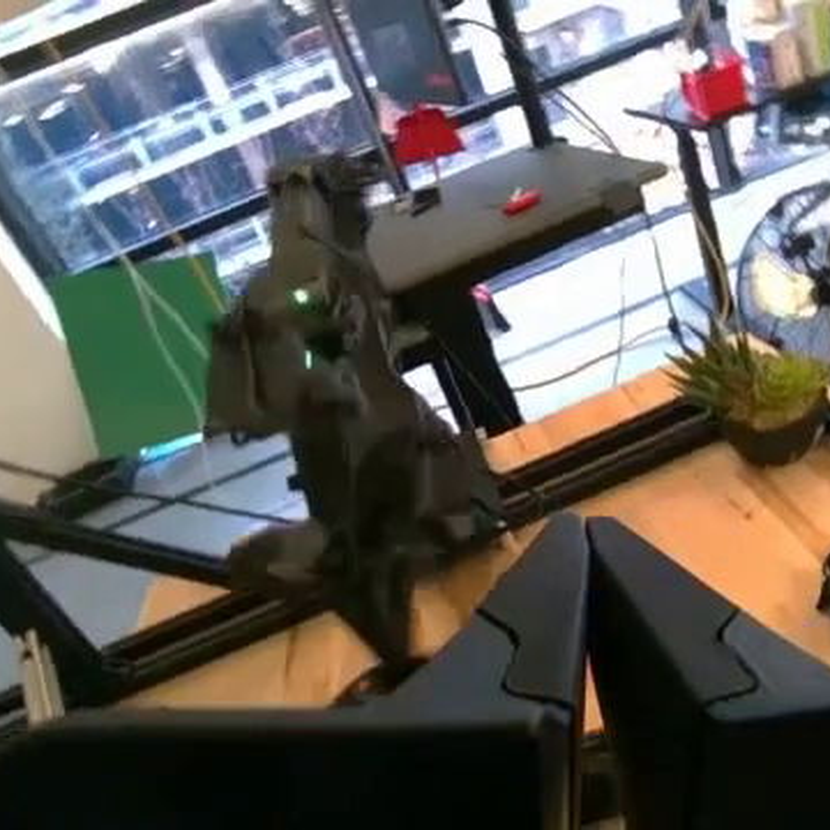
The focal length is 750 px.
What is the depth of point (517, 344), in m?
3.220
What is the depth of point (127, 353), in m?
3.259
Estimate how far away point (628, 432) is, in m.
0.769
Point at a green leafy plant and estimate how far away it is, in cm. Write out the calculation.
Position in the image: (761, 388)
Edge pixels: (672, 358), (814, 404)
Span in pixels = √((814 − 672)² + (404 − 358)²) = 149 px
Actual span ≈ 13.0 cm
Distance from the camera = focal length × actual span ÷ span in pixels = 750 × 13.0 ÷ 149 = 65.4 cm
